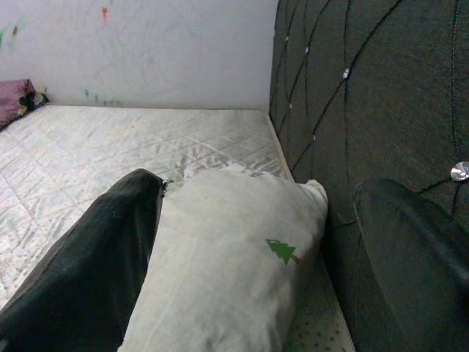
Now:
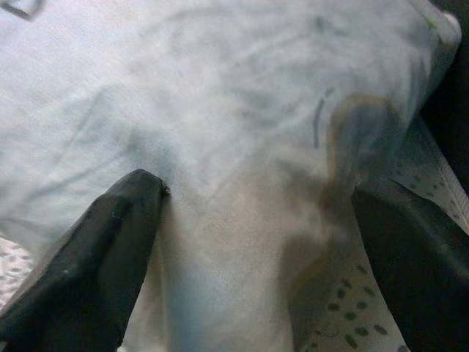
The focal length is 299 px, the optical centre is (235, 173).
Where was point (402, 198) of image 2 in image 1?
on the gripper
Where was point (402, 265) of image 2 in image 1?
on the gripper
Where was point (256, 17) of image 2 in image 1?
out of view
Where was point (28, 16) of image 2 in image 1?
out of view
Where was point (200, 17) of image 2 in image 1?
out of view
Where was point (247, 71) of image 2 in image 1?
out of view
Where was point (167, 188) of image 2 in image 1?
out of view
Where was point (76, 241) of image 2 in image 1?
on the gripper
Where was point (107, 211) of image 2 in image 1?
on the gripper
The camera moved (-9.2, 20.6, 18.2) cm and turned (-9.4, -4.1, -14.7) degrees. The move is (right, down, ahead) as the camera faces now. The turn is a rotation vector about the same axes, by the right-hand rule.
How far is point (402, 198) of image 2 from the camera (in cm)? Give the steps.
Same point in image 1: it moves with the camera, so can't triangulate
Depth: about 7.9 cm
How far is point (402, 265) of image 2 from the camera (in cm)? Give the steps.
Same point in image 1: it moves with the camera, so can't triangulate
Depth: about 7.4 cm
